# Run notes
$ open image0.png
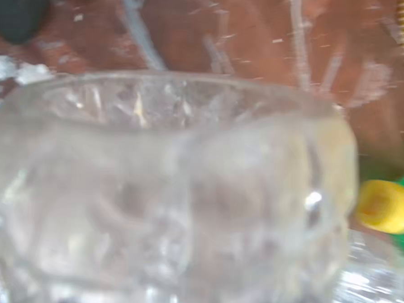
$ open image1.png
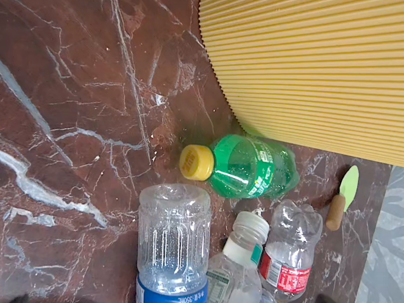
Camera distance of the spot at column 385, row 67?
about 213 mm
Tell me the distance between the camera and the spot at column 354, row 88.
about 238 mm
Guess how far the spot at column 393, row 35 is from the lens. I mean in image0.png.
about 233 mm
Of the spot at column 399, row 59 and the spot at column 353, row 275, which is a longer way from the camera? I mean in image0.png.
the spot at column 399, row 59
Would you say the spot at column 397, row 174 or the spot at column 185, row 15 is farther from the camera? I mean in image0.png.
the spot at column 397, row 174
